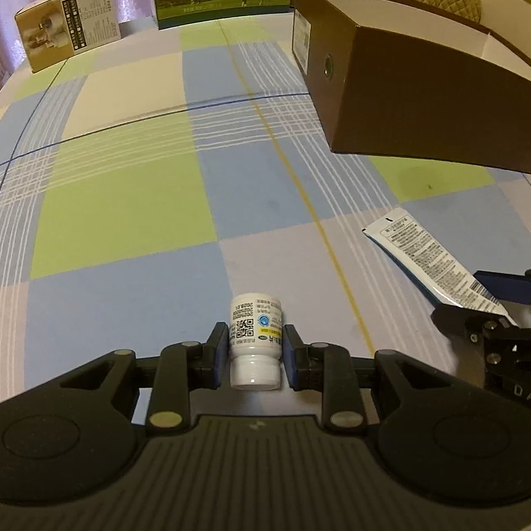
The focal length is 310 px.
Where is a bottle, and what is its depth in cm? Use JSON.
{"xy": [254, 338], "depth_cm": 14.0}
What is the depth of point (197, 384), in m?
0.103
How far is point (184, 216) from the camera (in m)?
0.218
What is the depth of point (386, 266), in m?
0.199
